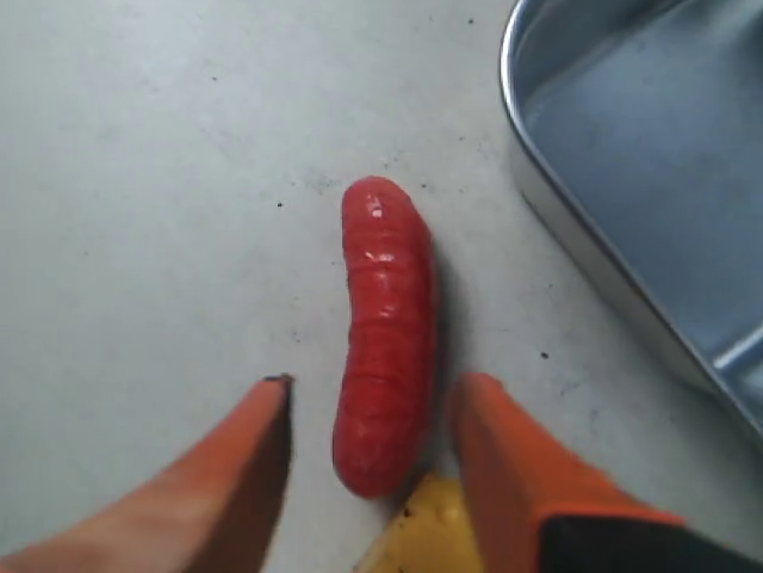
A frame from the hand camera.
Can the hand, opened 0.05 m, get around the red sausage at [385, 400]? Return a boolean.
True

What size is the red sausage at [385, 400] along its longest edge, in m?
0.095

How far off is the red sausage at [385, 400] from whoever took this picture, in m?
0.165

